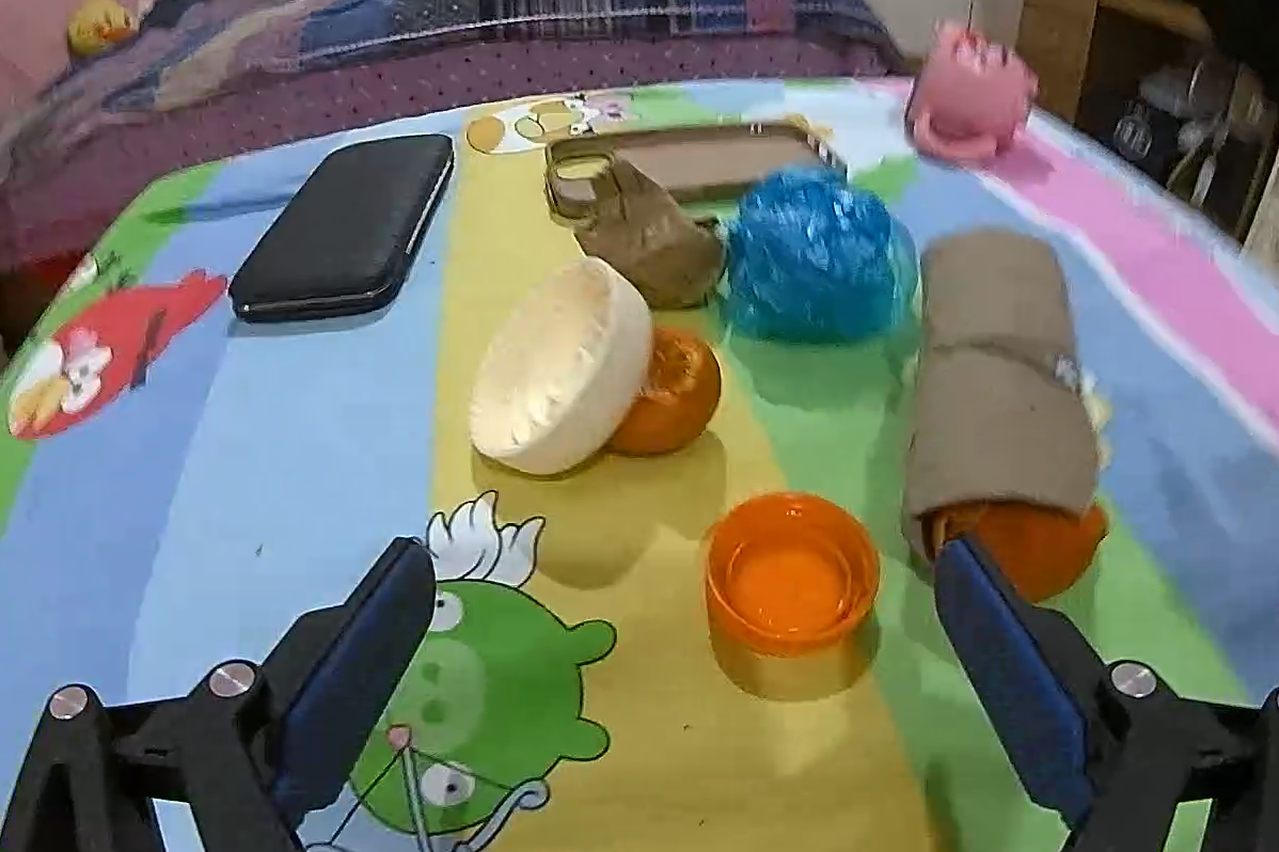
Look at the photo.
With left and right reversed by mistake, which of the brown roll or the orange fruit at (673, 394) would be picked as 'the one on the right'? The orange fruit
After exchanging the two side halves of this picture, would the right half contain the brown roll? No
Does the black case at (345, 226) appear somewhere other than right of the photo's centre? Yes
